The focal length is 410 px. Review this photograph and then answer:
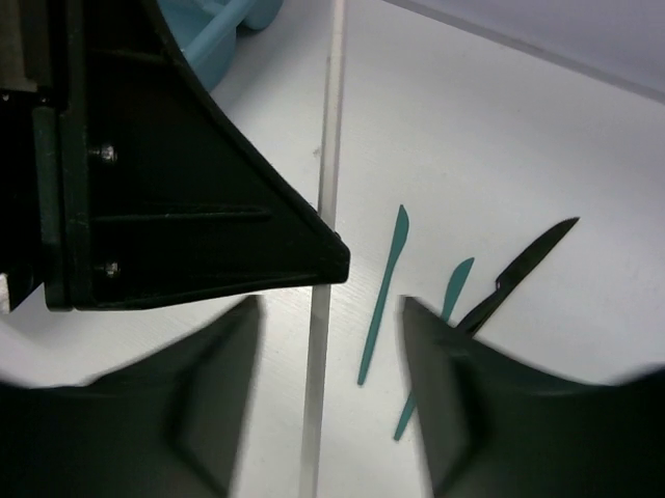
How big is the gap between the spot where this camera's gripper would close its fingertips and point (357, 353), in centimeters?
24.3

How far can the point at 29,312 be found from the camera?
1.308 ft

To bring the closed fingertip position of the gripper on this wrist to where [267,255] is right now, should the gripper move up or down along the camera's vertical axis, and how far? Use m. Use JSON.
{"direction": "up", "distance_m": 0.018}

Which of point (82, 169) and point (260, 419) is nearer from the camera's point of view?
point (82, 169)

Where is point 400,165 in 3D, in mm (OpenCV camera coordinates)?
(79, -90, 452)

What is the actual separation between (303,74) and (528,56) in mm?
282

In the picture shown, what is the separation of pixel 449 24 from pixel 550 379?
22.55 inches

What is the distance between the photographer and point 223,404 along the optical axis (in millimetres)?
99

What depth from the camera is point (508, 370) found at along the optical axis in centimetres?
7.8

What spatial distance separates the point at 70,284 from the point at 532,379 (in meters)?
0.10

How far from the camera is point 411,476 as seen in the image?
0.34m

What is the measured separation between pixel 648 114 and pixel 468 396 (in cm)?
56.1

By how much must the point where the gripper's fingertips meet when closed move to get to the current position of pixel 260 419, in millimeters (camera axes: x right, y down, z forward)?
(-60, 131, 209)

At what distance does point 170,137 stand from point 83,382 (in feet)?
1.19

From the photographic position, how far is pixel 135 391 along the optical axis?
0.202ft

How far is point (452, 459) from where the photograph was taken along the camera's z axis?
0.269 feet

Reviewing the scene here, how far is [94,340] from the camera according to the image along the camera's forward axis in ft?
1.27

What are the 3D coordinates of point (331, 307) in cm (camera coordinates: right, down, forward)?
(0.3, 5.8, 39.4)

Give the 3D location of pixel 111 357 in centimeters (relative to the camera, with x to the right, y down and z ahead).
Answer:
(-20.4, 10.3, 38.1)

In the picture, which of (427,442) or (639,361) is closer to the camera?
(427,442)

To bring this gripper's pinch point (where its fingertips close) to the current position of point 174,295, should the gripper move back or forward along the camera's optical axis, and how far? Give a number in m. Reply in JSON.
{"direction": "back", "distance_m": 0.035}

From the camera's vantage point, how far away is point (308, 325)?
38.8cm

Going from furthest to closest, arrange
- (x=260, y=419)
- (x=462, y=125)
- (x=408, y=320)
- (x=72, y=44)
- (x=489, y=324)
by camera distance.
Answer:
(x=462, y=125), (x=489, y=324), (x=260, y=419), (x=408, y=320), (x=72, y=44)

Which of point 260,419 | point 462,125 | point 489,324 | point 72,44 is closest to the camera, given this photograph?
point 72,44

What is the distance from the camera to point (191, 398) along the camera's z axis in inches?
3.06

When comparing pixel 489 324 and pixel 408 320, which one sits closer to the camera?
pixel 408 320

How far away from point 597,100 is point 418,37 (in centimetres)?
23.0
